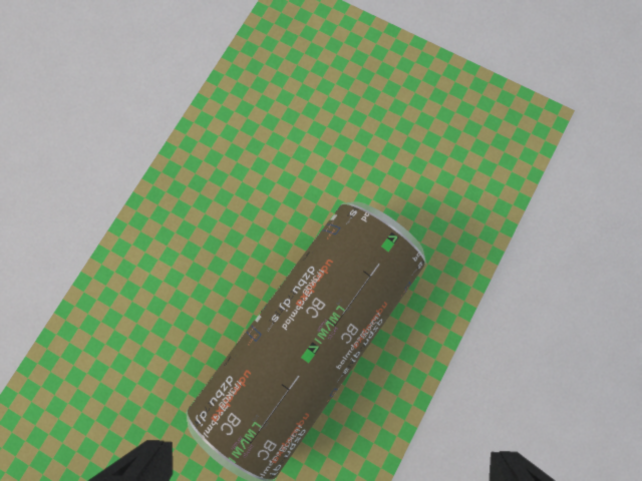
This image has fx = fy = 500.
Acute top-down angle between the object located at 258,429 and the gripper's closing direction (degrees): 55 deg
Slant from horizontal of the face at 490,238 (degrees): 0 deg
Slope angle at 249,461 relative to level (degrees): 27 deg
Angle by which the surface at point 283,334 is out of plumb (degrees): 71 deg
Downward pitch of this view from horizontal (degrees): 78 deg
